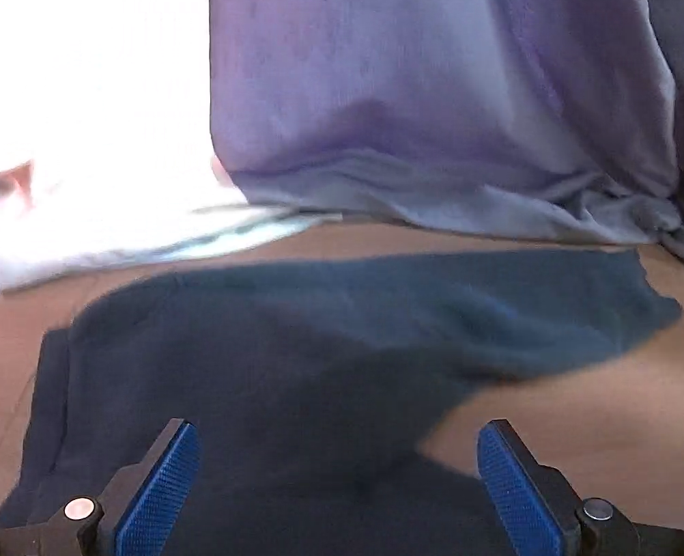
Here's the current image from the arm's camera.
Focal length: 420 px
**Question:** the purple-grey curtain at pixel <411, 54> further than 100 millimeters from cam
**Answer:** yes

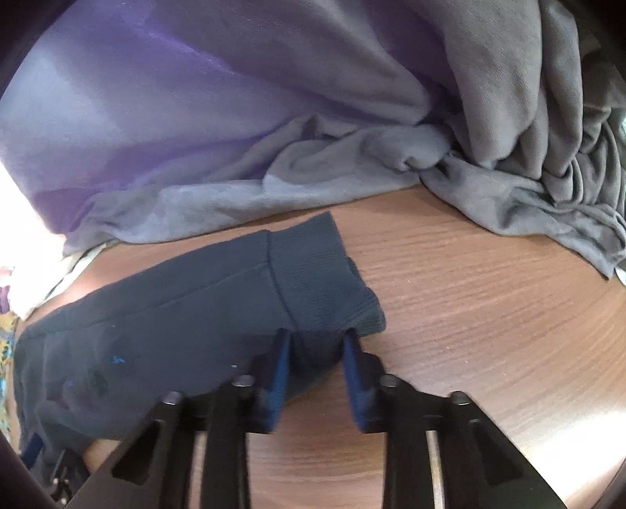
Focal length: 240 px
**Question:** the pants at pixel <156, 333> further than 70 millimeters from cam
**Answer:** yes

